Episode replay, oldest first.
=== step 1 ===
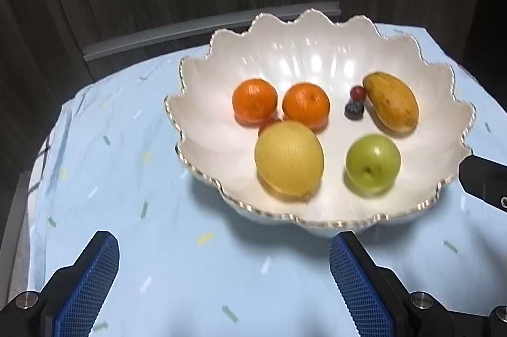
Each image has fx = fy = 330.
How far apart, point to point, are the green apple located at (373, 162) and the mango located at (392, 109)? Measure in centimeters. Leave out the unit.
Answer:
7.7
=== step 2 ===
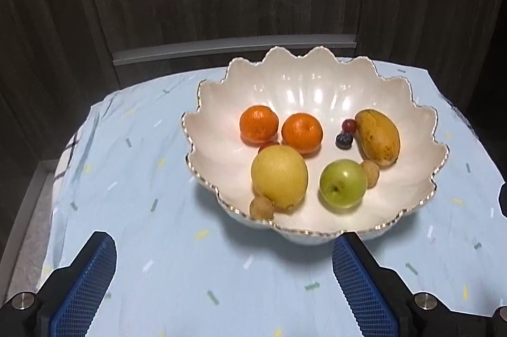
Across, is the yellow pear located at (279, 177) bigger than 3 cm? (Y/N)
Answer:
Y.
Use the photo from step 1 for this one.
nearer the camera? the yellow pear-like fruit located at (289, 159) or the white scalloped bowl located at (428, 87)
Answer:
yellow pear-like fruit
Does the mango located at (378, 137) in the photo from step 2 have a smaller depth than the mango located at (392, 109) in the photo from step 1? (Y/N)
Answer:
N.
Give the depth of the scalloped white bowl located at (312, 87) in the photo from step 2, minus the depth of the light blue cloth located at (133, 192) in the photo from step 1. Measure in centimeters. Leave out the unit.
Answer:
11.9
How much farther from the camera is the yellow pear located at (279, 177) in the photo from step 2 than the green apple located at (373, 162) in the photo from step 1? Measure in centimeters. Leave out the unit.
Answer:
5.6
